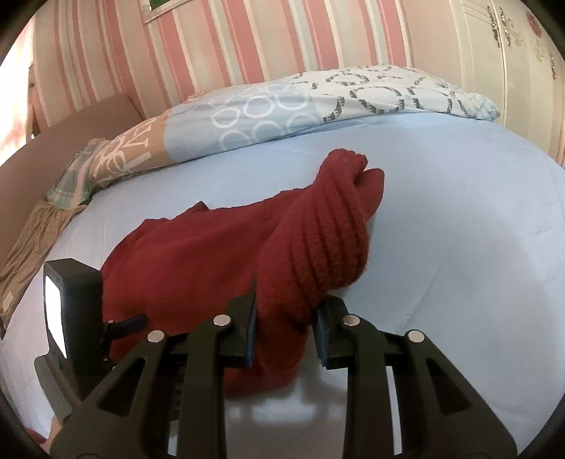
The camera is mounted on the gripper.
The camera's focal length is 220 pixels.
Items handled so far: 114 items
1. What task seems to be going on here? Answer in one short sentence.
The gripper seems to be picking up or folding a dark red cloth on a bed.
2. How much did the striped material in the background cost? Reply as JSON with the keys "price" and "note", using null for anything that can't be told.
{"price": null, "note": "The photo doesn't show what it cost."}
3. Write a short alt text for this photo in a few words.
Black gripper holding dark red fabric over a bed
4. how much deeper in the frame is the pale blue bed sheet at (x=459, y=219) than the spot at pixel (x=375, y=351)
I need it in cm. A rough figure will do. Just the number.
17
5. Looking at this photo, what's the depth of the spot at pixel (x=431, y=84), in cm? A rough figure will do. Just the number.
54
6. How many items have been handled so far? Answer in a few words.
114 items
